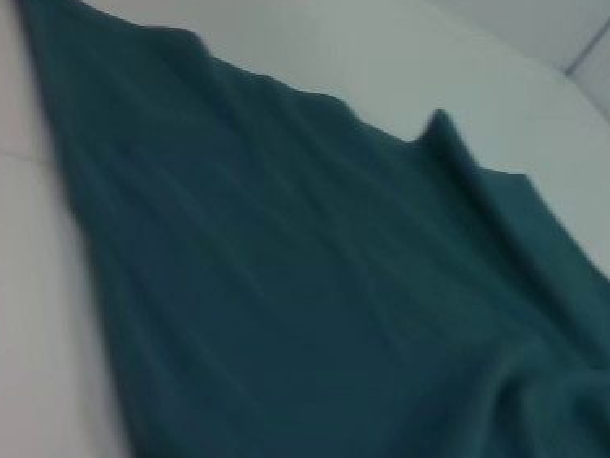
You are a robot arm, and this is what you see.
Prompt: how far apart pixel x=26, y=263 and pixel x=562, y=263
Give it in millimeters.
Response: 449

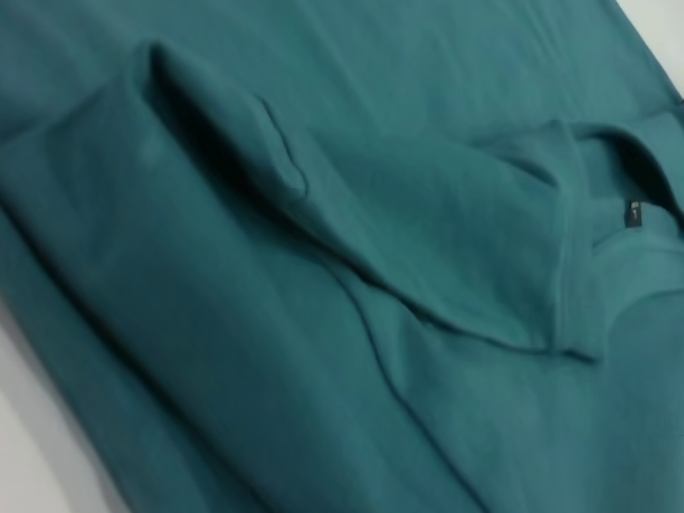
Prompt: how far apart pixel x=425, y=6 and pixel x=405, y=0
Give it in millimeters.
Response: 15

